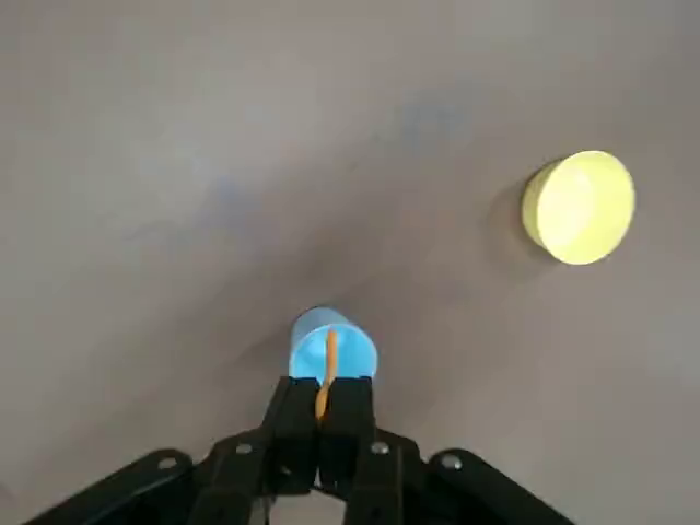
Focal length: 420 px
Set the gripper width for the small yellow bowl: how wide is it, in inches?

Looks like 4.7 inches.

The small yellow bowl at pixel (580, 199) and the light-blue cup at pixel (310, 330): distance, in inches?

Close to 13.6 inches.

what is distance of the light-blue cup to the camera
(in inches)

The camera is 14.8 inches from the light-blue cup.

